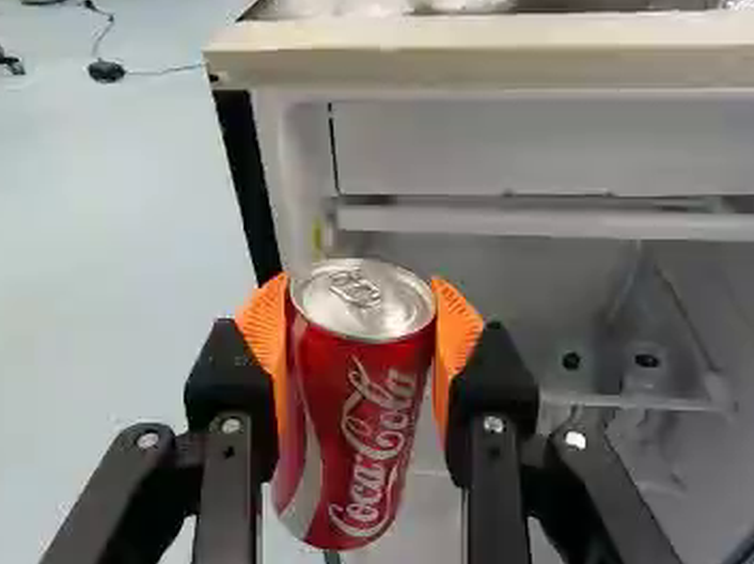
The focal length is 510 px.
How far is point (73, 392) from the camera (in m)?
1.018
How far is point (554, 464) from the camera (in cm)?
12.2
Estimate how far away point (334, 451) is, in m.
0.184
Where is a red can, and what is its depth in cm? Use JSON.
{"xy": [362, 317], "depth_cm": 17.4}
